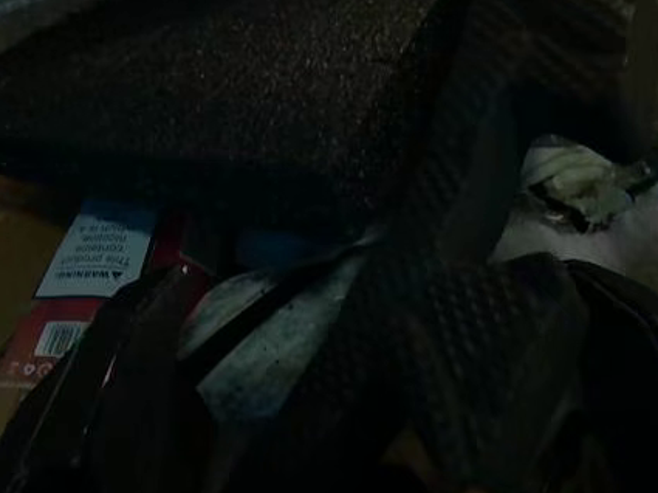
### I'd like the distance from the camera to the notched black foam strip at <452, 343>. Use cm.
7.4 cm

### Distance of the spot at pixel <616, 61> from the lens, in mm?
88 mm

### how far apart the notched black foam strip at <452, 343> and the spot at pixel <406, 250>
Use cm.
1.9 cm

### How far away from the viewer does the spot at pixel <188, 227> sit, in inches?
6.0 in

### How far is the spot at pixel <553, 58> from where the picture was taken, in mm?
94 mm

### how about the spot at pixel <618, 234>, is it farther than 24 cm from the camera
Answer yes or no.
No

